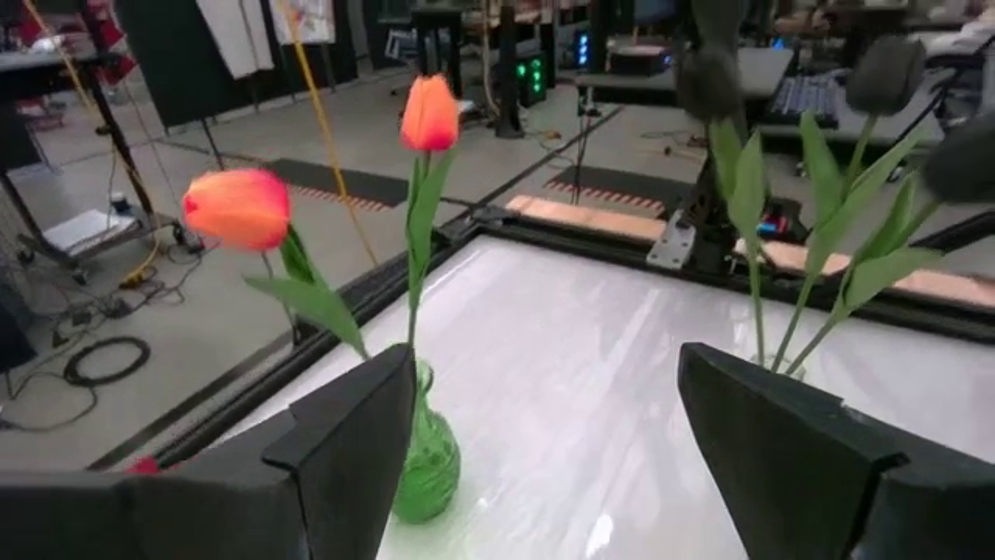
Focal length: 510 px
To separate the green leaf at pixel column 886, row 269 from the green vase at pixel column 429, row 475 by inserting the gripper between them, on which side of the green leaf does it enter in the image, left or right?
left
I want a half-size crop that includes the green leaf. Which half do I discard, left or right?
left
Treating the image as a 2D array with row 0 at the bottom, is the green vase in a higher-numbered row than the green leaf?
no
